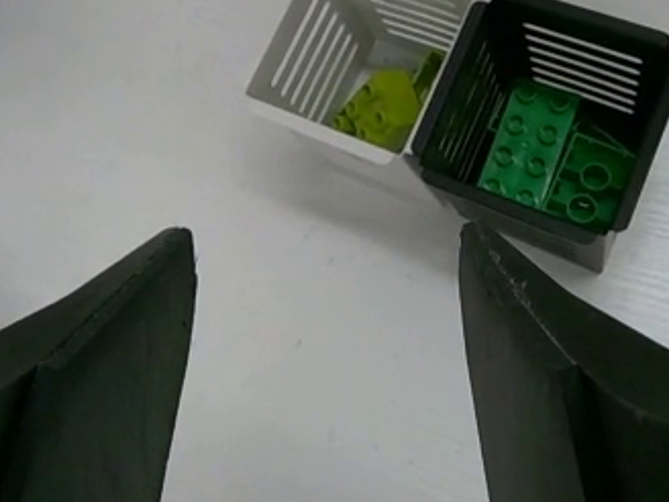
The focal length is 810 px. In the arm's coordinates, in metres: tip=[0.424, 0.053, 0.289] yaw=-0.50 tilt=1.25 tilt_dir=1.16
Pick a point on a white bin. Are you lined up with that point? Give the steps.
White bin: pixel (357, 19)
Going straight down, the gripper lands at: (485, 364)
Error right in the image ≈ -0.049 m
Error up in the image ≈ 0.168 m
Image right, in the arm's axes = (cos(yaw), sin(yaw)) = (cos(-0.50), sin(-0.50)) = (0.878, -0.479)
Image up, in the arm's axes = (-sin(yaw), cos(yaw)) = (0.479, 0.878)
Move = error right × image right + error up × image up = -0.049 × (0.878, -0.479) + 0.168 × (0.479, 0.878) = (0.037, 0.171) m
Target = tip + move = (0.424, 0.053) + (0.037, 0.171) = (0.461, 0.224) m
Distance to move = √(0.037² + 0.171²) = 0.175 m
Lined up (within 0.02 m)? 0.175 ≥ 0.02, so no
